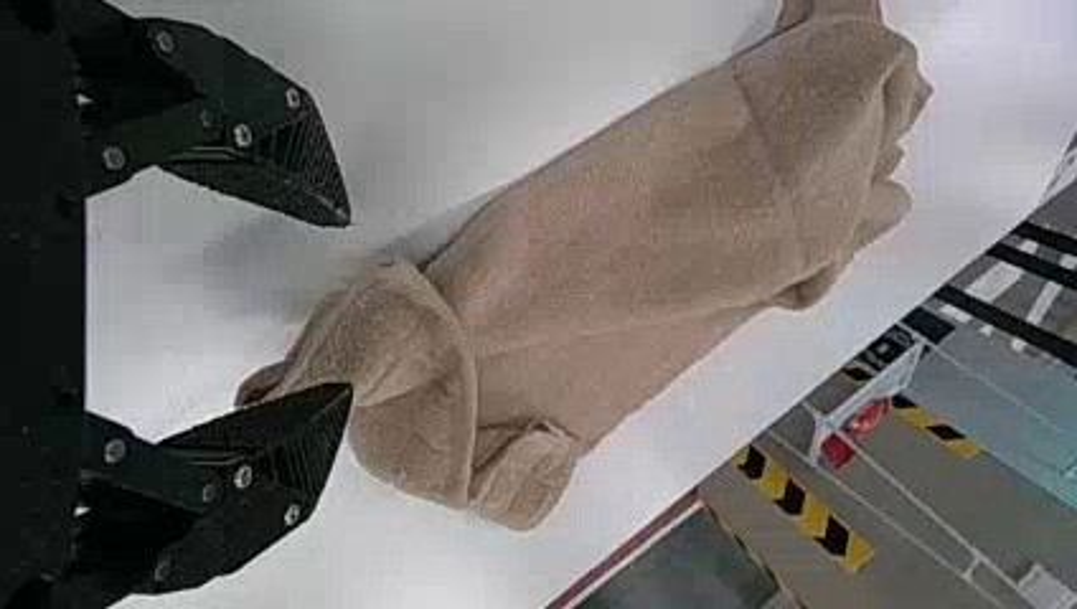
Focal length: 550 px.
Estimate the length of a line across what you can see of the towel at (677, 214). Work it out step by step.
Physical size ≈ 35.5 cm
Endpoints: (365, 464), (900, 36)
Size in pixels = √((900 - 365)² + (464 - 36)²) = 685 px
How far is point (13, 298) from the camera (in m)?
0.093
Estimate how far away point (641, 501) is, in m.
0.559
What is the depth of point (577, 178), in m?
0.289
